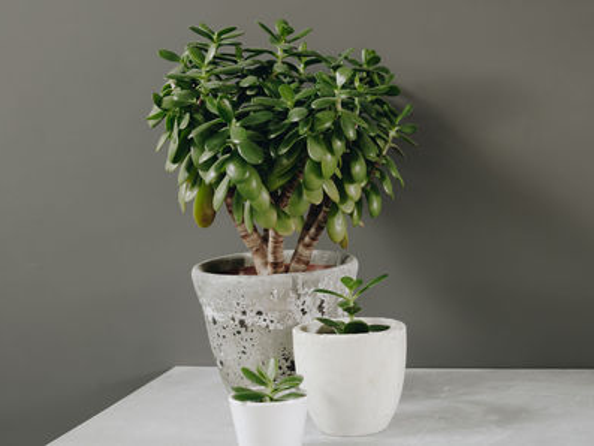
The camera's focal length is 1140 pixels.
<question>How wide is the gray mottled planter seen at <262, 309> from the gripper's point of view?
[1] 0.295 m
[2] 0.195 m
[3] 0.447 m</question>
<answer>[2]</answer>
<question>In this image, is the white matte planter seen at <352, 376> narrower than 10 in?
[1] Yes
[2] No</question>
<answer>[1]</answer>
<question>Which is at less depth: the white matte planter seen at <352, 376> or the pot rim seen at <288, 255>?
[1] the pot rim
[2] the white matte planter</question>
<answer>[2]</answer>
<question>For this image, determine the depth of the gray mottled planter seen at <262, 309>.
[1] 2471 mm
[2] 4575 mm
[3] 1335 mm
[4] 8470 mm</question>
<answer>[3]</answer>
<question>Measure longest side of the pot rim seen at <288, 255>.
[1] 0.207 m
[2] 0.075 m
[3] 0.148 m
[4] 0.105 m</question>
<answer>[1]</answer>
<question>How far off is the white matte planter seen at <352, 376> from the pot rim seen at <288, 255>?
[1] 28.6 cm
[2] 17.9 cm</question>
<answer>[1]</answer>
